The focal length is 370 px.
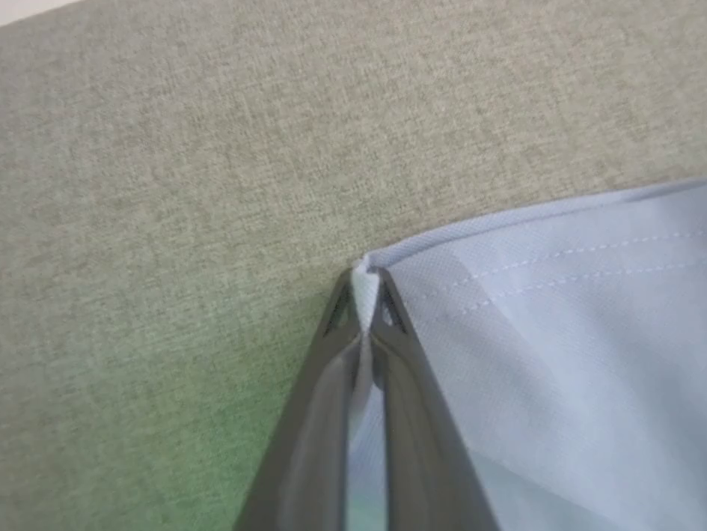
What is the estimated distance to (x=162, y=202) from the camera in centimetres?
10.8

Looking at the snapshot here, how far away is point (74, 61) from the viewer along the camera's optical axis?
0.109 meters

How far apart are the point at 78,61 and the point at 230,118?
2.08 inches

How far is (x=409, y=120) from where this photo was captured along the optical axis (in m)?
0.114

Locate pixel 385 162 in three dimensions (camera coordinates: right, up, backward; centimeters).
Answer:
(1.0, 3.2, -11.3)

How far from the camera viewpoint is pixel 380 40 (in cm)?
11.5

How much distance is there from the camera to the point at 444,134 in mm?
113

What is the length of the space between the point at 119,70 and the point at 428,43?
0.099 meters

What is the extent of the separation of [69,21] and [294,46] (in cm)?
7.4

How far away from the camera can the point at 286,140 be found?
0.112m

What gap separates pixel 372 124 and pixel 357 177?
18mm

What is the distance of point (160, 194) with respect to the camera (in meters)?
0.108

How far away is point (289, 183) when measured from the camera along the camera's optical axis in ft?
0.364

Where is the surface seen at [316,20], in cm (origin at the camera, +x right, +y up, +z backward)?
(-1.2, 7.9, -11.4)

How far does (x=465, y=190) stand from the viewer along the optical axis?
11.1cm

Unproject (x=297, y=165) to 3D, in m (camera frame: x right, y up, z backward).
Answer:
(-0.017, 0.031, -0.112)
